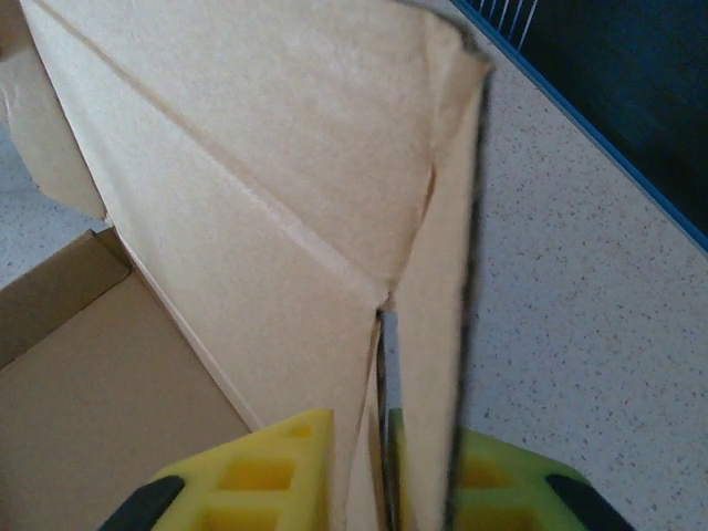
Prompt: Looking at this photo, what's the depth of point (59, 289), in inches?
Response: The camera is 12.8 inches from point (59, 289).

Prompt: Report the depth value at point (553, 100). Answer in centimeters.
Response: It's 41.6 centimeters away.

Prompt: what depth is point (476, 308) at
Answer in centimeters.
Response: It's 33.0 centimeters away.

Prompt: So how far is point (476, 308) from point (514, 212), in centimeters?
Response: Roughly 9.4 centimeters in a straight line.

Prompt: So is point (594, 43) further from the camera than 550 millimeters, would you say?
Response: No

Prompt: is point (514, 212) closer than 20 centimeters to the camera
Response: No

